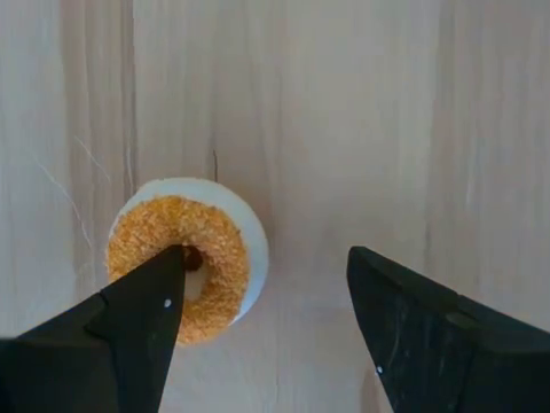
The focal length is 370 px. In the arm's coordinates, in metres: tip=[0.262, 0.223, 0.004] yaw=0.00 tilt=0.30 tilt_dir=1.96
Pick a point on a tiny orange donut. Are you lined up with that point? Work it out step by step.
Tiny orange donut: pixel (186, 270)
Going straight down, the gripper lands at: (273, 264)
Offset right in the picture: about -0.022 m
Offset up in the picture: about 0.002 m
Picture right, in the arm's axes = (cos(yaw), sin(yaw)) = (cos(0.00), sin(0.00)) = (1.000, 0.000)
Picture up, in the arm's axes = (-sin(yaw), cos(yaw)) = (0.000, 1.000)
Move = offset right * picture right + offset up * picture up = -0.022 * (1.000, 0.000) + 0.002 * (0.000, 1.000) = (-0.022, 0.002) m
New position = tip + move = (0.262, 0.223) + (-0.022, 0.002) = (0.240, 0.225) m
Length of the move = sqrt((-0.022)^2 + 0.002^2) = 0.022 m
Lined up (within 0.02 m)? 0.022 >= 0.02, so no
